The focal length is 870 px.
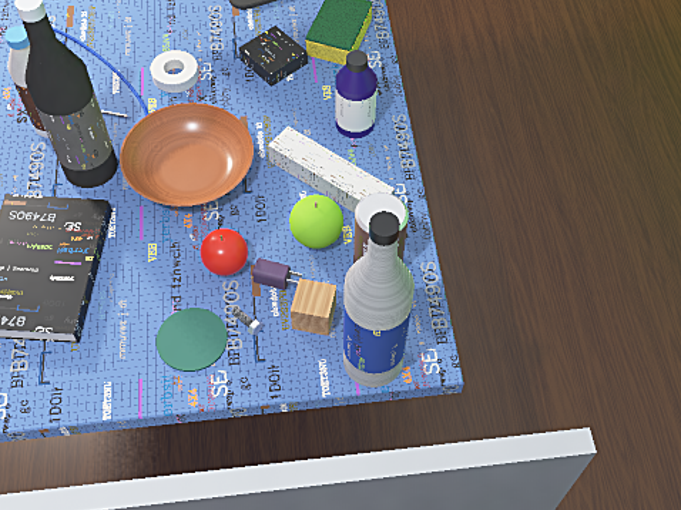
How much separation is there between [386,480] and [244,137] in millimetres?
720

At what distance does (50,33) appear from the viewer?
1.044 meters

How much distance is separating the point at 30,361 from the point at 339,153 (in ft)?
1.678

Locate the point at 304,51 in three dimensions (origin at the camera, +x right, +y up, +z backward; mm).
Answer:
(-56, 313, -1352)

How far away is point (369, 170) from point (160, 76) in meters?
0.355

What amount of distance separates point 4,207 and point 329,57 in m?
0.531

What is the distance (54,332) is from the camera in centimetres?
109.1

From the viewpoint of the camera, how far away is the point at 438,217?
7.127 feet

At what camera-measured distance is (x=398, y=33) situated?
252.1cm

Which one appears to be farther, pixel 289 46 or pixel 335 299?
pixel 289 46

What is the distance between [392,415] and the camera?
6.191 ft

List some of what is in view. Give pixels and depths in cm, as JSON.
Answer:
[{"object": "bottle", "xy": [66, 100], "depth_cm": 109.8}, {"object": "plug", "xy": [272, 274], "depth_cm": 113.3}, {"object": "coaster", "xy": [191, 339], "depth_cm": 111.0}]

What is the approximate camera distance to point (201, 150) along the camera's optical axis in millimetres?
1277

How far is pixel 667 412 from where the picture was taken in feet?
6.209

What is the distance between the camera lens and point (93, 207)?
1.194 meters

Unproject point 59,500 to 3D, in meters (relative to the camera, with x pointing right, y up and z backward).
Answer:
(-0.201, -0.176, -0.627)
